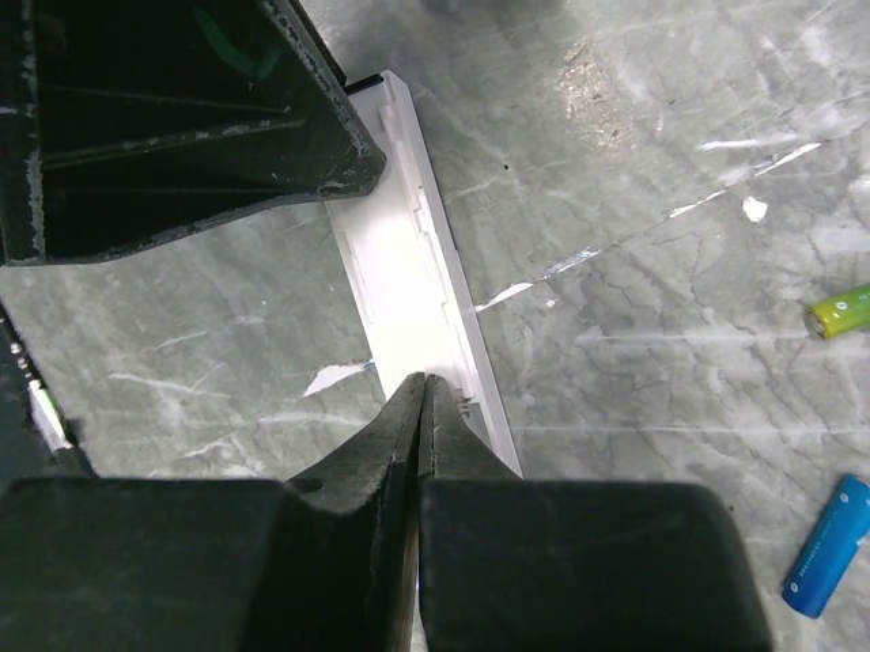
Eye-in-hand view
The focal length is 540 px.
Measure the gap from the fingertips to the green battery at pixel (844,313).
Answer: 11.2 cm
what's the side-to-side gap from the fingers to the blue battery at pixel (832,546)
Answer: 11.5 cm to the right
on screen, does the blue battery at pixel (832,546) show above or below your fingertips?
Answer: below
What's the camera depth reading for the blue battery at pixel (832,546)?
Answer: 14.9 cm
